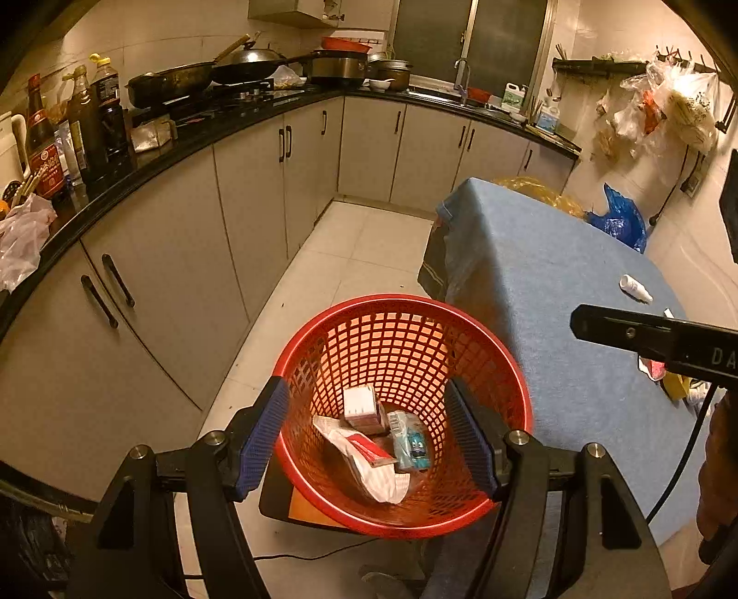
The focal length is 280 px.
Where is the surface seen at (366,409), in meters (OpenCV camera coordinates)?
(-0.001, 0.107, 0.282)

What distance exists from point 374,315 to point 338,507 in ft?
0.567

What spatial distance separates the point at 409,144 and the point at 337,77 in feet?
1.907

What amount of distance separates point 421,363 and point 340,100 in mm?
1531

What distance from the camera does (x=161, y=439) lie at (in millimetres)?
537

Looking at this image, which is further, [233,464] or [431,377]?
[431,377]

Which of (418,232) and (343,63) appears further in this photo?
(418,232)

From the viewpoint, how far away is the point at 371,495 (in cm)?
21.5

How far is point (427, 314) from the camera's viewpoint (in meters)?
0.268

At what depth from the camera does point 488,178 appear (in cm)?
147.0

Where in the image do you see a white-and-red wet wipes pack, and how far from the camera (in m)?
(365,461), 0.237 m

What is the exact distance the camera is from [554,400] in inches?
8.28

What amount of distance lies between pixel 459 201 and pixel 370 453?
540 mm

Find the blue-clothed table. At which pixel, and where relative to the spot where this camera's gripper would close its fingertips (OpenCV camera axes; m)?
(554, 286), offset (0.257, -0.063, 0.199)

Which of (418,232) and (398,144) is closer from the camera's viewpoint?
(398,144)

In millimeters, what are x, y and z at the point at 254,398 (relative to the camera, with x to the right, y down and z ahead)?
(-385, 315, 884)

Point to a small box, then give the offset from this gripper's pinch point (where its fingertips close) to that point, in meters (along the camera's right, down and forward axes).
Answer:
(362,408), offset (-0.005, 0.071, 0.153)

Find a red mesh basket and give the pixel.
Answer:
(397, 302)

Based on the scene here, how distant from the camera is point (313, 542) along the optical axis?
598mm

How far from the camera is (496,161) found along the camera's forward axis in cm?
138.1

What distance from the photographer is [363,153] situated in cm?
153.7
